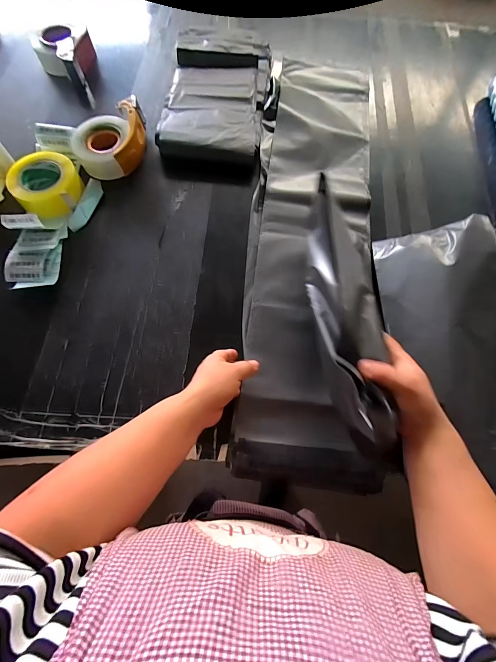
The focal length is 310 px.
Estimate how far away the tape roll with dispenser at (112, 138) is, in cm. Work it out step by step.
Endpoints: (77, 160), (144, 123)
Actual size ≈ 16.3 cm
Apparent size = √((144 - 77)² + (160 - 123)²) = 77 px
Distance from the camera = focal length · actual size / apparent size = 310 · 16.3 / 77 = 65.6 cm
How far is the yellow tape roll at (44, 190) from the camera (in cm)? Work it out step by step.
Endpoints: (5, 185), (84, 185)
Actual size ≈ 15.5 cm
Apparent size = 84 - 5 = 79 px
Distance from the camera = focal length · actual size / apparent size = 310 · 15.5 / 79 = 60.8 cm
